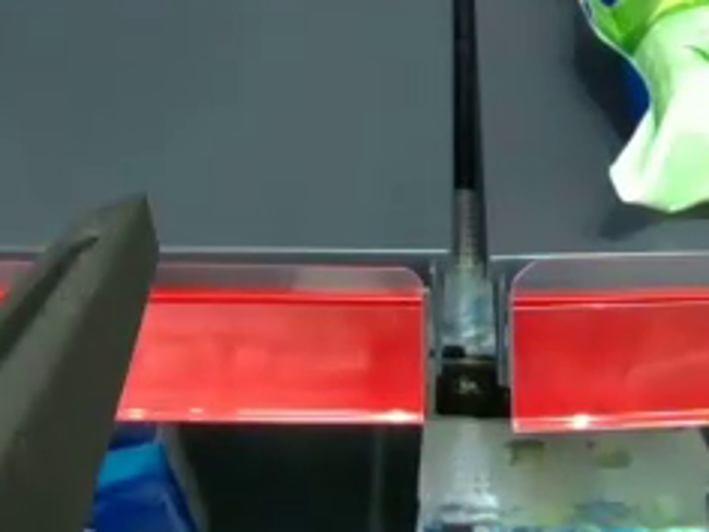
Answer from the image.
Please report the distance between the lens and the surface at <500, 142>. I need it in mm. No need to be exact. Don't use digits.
Two hundred ninety-six millimetres.
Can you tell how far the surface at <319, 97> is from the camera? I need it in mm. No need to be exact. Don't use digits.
Three hundred ten millimetres.
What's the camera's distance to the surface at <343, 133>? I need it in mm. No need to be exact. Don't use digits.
Two hundred ninety-seven millimetres.
